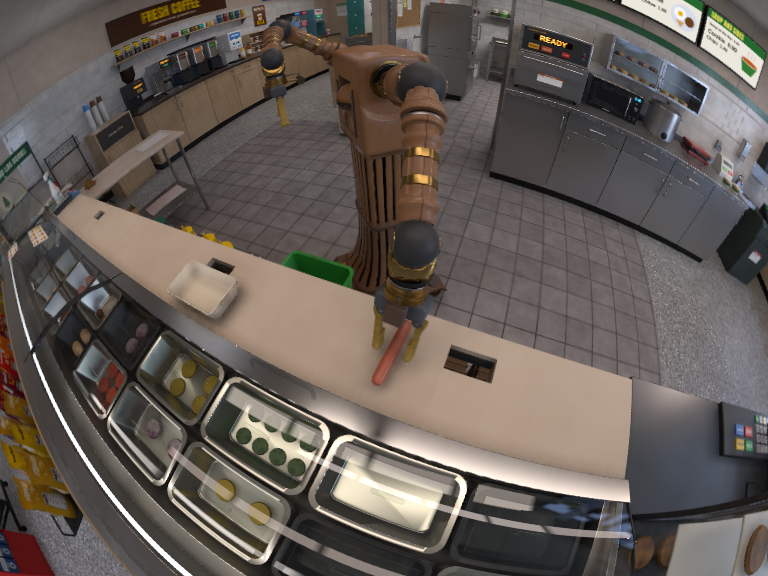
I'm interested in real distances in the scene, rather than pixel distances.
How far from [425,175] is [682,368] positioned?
7.826 ft

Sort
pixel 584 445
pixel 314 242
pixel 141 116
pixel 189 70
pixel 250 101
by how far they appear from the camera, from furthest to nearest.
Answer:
pixel 250 101, pixel 189 70, pixel 141 116, pixel 314 242, pixel 584 445

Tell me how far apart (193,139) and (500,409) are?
4649mm

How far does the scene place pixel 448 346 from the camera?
58.5 cm

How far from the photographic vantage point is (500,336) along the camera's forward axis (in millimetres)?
1592

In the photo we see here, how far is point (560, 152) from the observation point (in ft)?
6.581

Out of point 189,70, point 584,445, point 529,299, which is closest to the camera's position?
point 584,445

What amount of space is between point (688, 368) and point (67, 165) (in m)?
6.571

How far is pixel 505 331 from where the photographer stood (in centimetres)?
161.0

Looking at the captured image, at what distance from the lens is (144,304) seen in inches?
24.08

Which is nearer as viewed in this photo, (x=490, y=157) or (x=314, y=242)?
(x=314, y=242)

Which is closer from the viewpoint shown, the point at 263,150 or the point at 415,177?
the point at 415,177

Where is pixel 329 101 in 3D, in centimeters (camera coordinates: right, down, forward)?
(-84.7, -290.0, 401.0)

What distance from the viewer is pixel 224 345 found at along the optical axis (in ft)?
1.839

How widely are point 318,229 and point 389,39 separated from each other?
220.4 centimetres

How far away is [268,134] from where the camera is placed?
10.925 ft

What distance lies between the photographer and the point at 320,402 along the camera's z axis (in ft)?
1.608

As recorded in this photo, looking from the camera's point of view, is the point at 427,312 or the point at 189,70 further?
the point at 189,70

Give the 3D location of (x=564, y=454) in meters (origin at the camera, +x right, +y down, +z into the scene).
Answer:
(0.338, 0.312, 0.433)

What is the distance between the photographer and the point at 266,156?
2.933 metres

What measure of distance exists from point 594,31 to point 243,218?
3.561 m

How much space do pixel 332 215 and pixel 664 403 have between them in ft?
7.348

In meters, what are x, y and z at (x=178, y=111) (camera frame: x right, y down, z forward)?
(-2.726, -2.341, 2.850)
